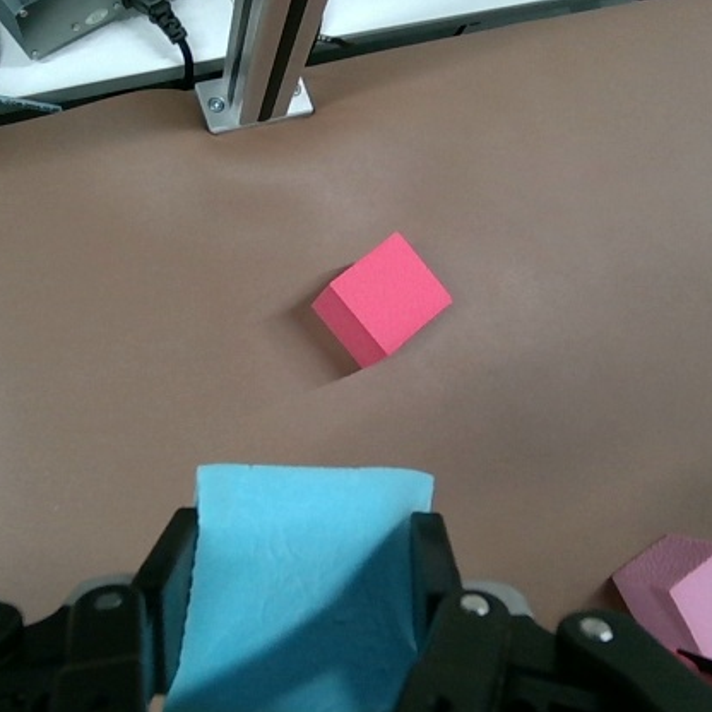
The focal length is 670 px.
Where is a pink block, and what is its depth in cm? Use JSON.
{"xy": [387, 295], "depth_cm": 42.8}
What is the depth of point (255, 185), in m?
0.48
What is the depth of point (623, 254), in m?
0.56
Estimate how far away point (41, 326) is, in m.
0.43
